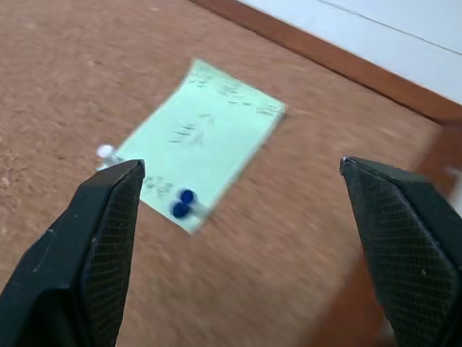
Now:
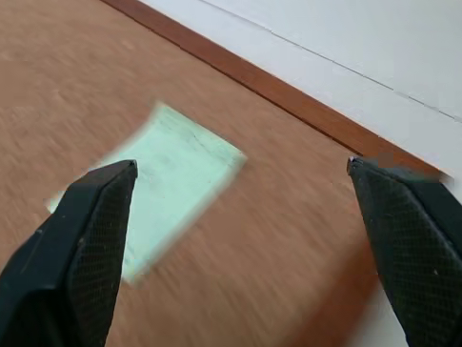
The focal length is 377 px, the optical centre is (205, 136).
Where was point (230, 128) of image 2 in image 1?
[266, 83]
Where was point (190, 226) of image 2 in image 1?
[239, 178]
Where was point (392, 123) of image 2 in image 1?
[426, 71]
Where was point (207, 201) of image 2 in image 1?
[252, 154]
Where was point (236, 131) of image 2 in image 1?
[273, 86]
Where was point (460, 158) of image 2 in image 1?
out of view
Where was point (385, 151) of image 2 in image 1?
[422, 97]
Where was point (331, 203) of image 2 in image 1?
[374, 150]
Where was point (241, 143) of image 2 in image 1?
[279, 97]
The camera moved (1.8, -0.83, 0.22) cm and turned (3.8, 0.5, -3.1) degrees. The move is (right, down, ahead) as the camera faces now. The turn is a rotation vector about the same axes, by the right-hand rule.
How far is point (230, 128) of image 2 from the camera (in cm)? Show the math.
Same point in image 1: (266, 83)
Lens distortion: small
With the camera's turn undone = (266, 83) rotated by (-3.8, -0.5, 3.1) degrees = (264, 112)
Parallax in x = 264 - 230 = 34 px
Pixels from centre = 264 - 205 = 59 px
Depth = (focal length * move right - pixels from centre * move ahead) / parallax = (377 * 1.8 - 59 * 0.22) / 34 = (678.6 - 12.98) / 34 = 665.62 / 34 = 19.6 cm
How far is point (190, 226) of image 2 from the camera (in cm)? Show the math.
Same point in image 1: (239, 178)
Lens distortion: small
With the camera's turn undone = (239, 178) rotated by (-3.8, -0.5, 3.1) degrees = (233, 205)
Parallax in x = 233 - 190 = 43 px
Pixels from centre = 233 - 205 = 28 px
Depth = (focal length * move right - pixels from centre * move ahead) / parallax = (377 * 1.8 - 28 * 0.22) / 43 = (678.6 - 6.16) / 43 = 672.44 / 43 = 15.6 cm
